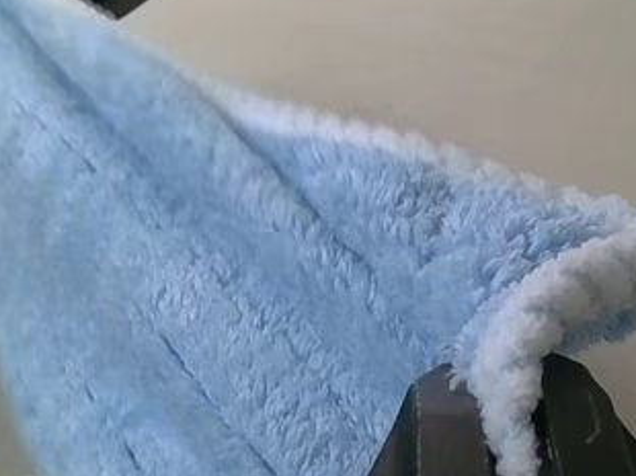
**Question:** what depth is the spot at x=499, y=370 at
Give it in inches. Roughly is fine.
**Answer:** around 3 in

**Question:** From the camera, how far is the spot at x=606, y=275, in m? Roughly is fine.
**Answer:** around 0.08 m

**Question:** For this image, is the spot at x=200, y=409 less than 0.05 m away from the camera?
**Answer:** no

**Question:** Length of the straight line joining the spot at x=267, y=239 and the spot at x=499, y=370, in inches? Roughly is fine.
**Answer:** around 2 in

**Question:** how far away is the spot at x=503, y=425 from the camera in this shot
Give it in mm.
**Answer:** around 70 mm

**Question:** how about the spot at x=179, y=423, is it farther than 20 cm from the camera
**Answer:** no

